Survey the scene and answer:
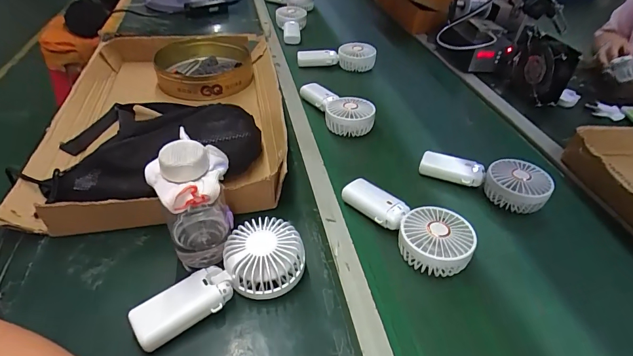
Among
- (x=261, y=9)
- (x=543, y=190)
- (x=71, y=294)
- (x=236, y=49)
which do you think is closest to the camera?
(x=71, y=294)

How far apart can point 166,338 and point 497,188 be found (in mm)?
462

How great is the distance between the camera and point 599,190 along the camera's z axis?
0.55m

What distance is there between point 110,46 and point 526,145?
0.83 metres

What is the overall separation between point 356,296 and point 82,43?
1.21 metres

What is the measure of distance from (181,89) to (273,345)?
49.0 centimetres

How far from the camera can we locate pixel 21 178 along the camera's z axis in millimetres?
466

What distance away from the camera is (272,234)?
1.318ft

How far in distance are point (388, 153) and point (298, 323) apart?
1.310ft

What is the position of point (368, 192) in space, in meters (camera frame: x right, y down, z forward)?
(0.072, 0.020, 0.511)

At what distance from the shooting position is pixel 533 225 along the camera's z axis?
53.3 centimetres

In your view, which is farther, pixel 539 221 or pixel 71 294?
pixel 539 221

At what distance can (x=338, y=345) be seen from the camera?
361 mm

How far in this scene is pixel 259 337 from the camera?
1.200ft

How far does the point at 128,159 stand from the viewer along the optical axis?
0.46 metres

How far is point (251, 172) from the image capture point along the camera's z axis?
0.54 metres

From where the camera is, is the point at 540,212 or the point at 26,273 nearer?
the point at 26,273

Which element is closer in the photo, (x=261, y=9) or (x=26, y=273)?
(x=26, y=273)

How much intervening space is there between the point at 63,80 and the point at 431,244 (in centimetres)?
134.1

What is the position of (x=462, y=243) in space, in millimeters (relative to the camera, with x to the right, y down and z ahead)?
(171, 76, 432)

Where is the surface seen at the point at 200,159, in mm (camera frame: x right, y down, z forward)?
(-108, -17, 345)

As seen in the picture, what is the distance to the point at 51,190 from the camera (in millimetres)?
461

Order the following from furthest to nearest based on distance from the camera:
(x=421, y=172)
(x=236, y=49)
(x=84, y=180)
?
(x=236, y=49) > (x=421, y=172) > (x=84, y=180)
